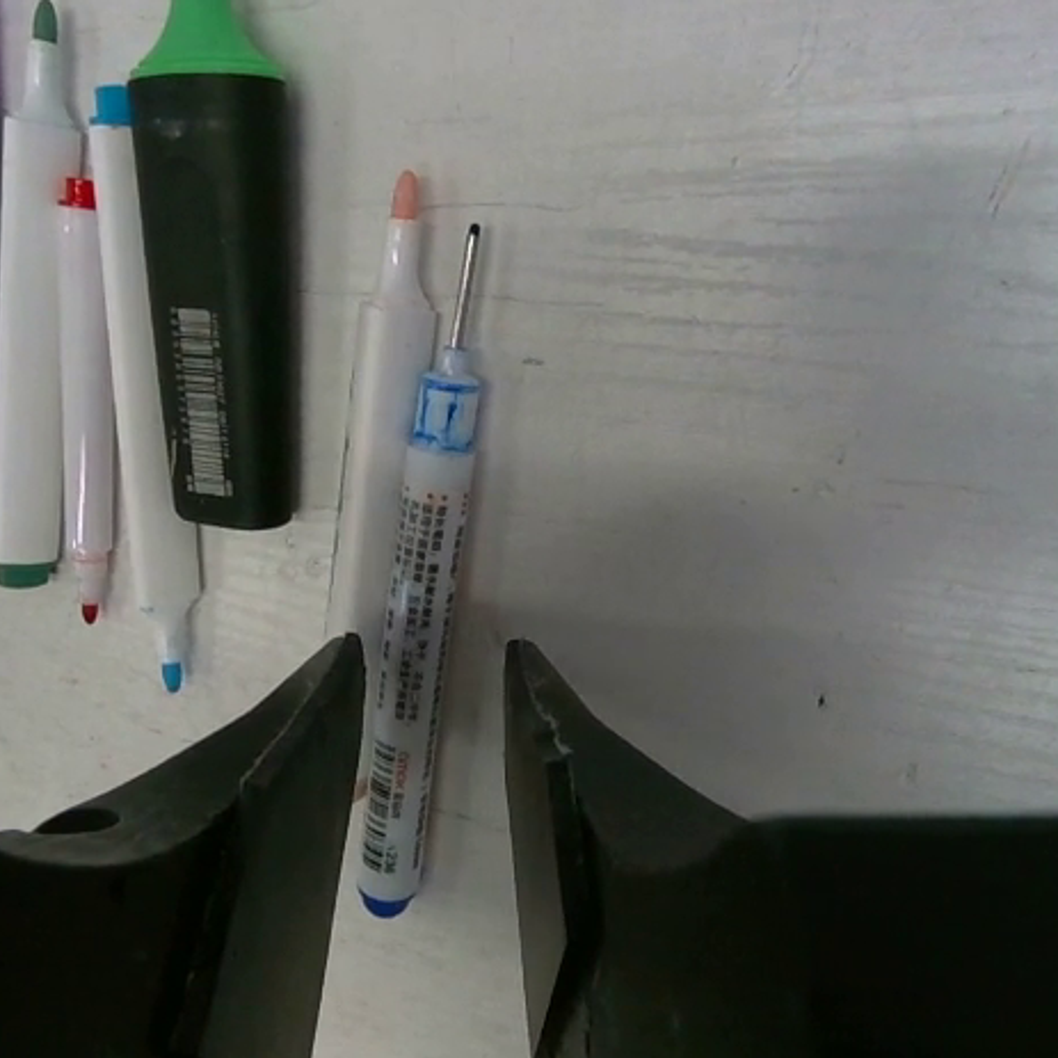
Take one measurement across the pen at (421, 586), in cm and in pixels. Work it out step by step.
Real size ≈ 12.4 cm
Opposite edges: (378, 914), (468, 230)
Size in pixels = √((468 - 378)² + (914 - 230)²) = 690 px
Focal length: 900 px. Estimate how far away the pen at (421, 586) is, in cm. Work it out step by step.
Depth = focal length · real size / size in pixels = 900 · 12.4 / 690 = 16.2 cm
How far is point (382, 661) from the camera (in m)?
0.156
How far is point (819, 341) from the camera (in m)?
0.125
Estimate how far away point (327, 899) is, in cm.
12.4
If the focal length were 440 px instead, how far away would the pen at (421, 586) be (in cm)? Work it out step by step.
Depth = focal length · real size / size in pixels = 440 · 12.4 / 690 = 7.9 cm
